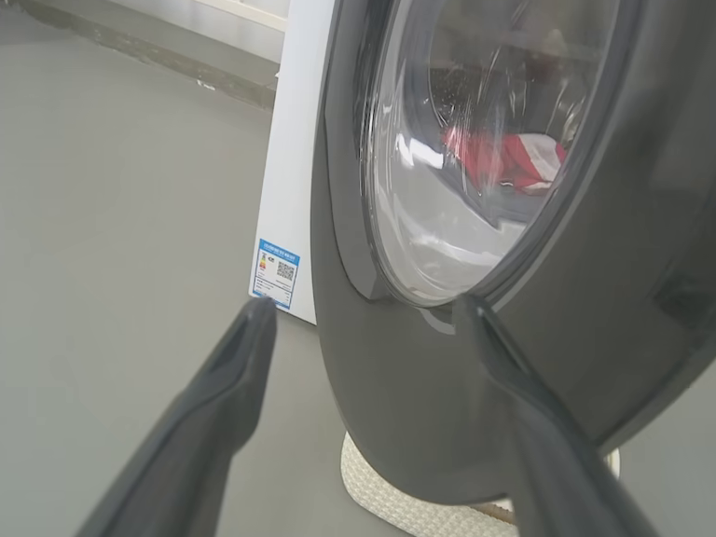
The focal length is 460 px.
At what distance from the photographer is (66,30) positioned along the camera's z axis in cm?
156.9

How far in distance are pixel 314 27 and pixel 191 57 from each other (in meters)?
1.093

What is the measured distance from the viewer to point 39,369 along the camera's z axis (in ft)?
1.888

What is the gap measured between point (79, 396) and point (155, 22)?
1.470m

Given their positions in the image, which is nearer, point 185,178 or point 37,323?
point 37,323

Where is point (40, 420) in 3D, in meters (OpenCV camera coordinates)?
(-0.369, 0.178, 0.525)

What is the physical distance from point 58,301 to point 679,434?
3.406 ft

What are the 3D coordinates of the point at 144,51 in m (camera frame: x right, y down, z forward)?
(-0.687, -0.699, 1.464)

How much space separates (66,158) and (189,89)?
23.07 inches

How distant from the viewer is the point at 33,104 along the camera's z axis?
1120 mm

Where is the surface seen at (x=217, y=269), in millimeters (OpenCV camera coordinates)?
(-247, 4, 810)

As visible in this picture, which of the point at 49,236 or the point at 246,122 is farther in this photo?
the point at 246,122

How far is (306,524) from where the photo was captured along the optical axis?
0.513 meters

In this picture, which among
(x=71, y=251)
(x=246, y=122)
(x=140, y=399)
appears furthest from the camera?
(x=246, y=122)

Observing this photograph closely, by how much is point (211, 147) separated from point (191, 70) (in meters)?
0.467

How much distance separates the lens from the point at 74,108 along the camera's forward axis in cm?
115.2

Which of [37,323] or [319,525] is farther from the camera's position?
[37,323]

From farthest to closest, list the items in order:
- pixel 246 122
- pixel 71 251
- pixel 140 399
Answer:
1. pixel 246 122
2. pixel 71 251
3. pixel 140 399

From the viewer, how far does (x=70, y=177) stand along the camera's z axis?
92.0 cm

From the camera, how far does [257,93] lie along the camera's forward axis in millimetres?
1399

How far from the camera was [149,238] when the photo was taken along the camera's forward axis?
83.3cm

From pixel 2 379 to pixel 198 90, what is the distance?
112.9cm

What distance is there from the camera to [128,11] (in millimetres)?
1600
